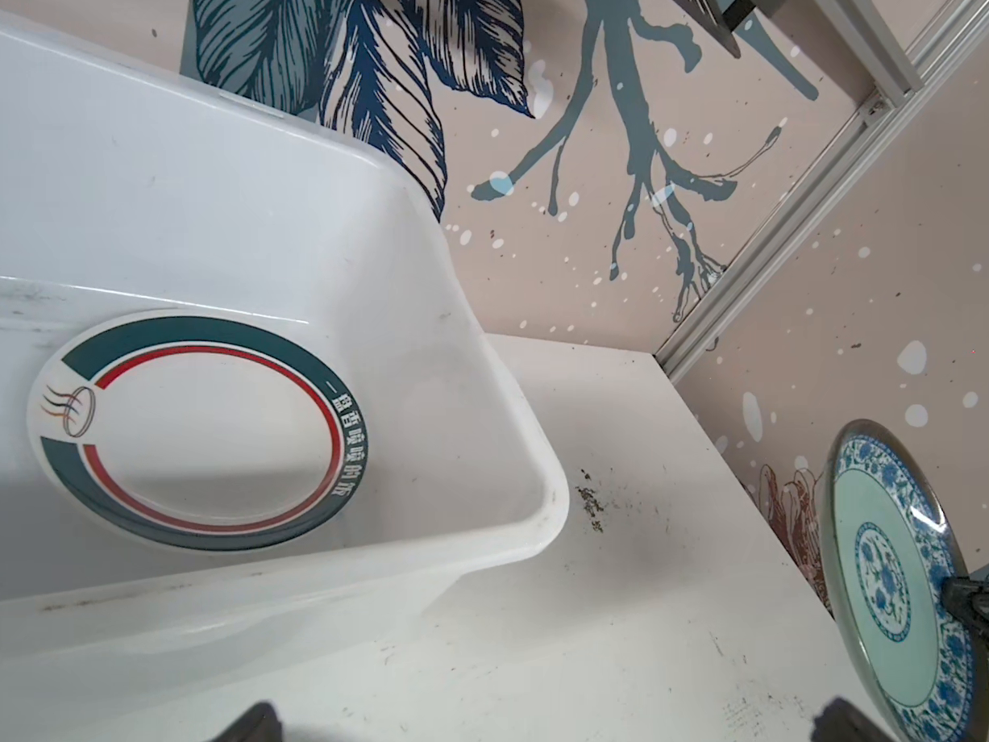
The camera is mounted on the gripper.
Which half of the frame is the worse place to drop a tool that must not touch the white plate near <224, 422>, right or left?
Options: right | left
left
If I poke the white plastic bin near <20, 190> on its left side, will it slide toward the centre of the photo?
Options: yes | no
yes
